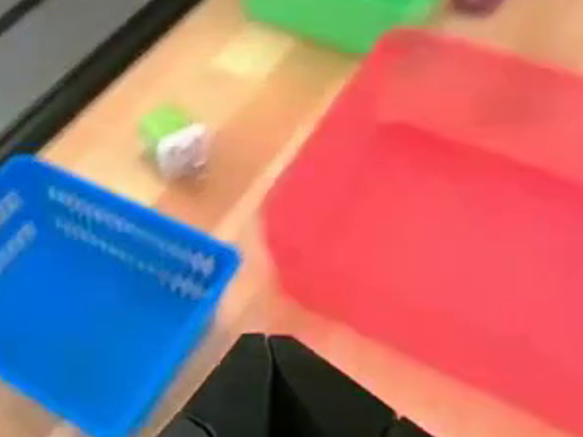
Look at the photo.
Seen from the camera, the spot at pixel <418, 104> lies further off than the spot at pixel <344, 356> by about 100 mm.
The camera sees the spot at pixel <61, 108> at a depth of 437 mm.
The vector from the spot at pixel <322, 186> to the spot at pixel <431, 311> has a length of 122 mm.
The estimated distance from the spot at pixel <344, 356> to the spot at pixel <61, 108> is 263 mm.
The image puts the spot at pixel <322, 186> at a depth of 392 mm.
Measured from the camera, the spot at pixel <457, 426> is 322 mm away.
